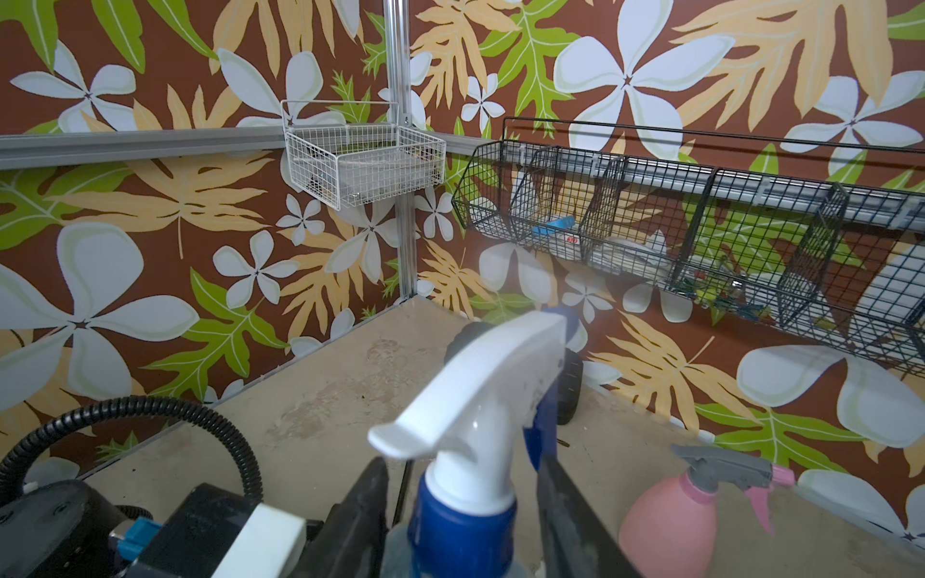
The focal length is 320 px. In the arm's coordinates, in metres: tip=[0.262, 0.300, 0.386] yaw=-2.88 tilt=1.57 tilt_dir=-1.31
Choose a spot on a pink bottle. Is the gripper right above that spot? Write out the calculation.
Pink bottle: at (666, 538)
Going straight down, the gripper lands at: (462, 473)
Error right in the picture: about 0.231 m
Error up in the picture: about 0.141 m, after correcting for the viewing angle (in raw pixels, the point is below the landing spot)
Picture right, in the arm's axes = (cos(yaw), sin(yaw)) = (cos(-2.88), sin(-2.88)) = (-0.966, -0.259)
Picture up, in the arm's axes = (-sin(yaw), cos(yaw)) = (0.259, -0.966)
Move = error right * picture right + error up * picture up = 0.231 * (-0.966, -0.259) + 0.141 * (0.259, -0.966) = (-0.187, -0.196) m
Goal = tip + move = (0.262, 0.300) + (-0.187, -0.196) = (0.075, 0.104) m
Length of the move = sqrt((-0.187)^2 + (-0.196)^2) = 0.271 m
Lined up (within 0.02 m)? 0.271 >= 0.02, so no
